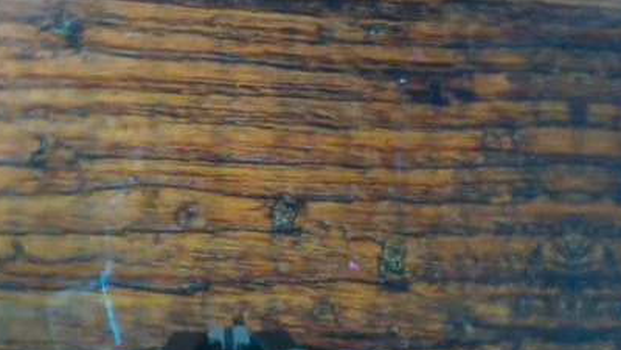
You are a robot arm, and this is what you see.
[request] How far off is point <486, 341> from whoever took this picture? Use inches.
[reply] 18.5 in
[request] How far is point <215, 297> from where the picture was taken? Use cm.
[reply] 43.1 cm
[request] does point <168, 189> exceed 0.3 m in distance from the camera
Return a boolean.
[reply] True
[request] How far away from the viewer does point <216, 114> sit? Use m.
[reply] 0.429 m
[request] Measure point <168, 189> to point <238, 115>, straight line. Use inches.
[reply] 2.5 in
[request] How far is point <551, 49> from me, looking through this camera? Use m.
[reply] 0.480 m
